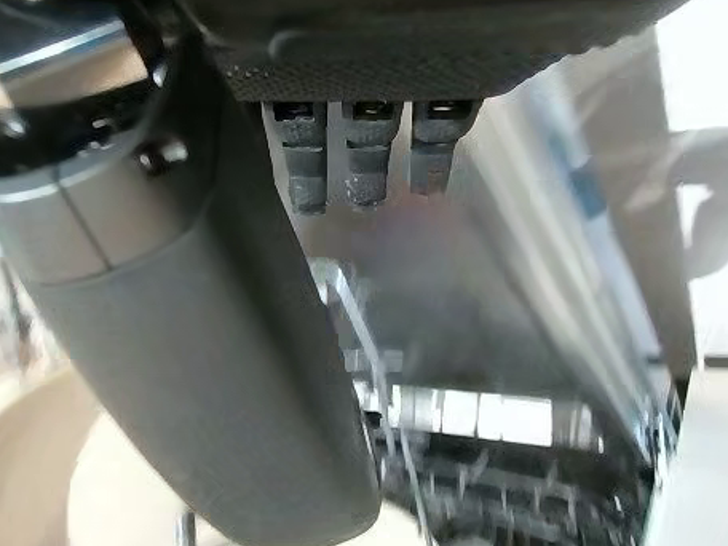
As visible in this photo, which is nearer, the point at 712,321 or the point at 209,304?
the point at 209,304

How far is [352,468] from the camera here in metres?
0.074

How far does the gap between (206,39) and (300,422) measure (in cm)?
4.7

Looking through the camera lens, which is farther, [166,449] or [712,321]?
[712,321]

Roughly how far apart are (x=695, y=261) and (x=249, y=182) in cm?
79.6

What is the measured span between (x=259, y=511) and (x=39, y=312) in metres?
0.040

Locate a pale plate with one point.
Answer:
[40,540]

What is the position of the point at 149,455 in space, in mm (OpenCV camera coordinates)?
(-28, 24, 60)

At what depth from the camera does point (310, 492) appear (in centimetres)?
6.8

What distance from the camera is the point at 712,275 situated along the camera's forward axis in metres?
0.699

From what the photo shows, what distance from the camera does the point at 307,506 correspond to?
0.228 feet

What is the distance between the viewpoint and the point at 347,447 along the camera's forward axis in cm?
7.2

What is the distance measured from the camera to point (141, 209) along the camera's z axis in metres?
0.043

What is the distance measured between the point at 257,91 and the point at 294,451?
53mm

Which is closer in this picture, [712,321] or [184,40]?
[184,40]

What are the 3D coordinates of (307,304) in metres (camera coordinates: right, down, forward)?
(-0.008, 0.004, 0.064)

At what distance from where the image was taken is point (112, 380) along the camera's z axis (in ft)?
0.171

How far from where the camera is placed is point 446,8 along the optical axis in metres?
0.049
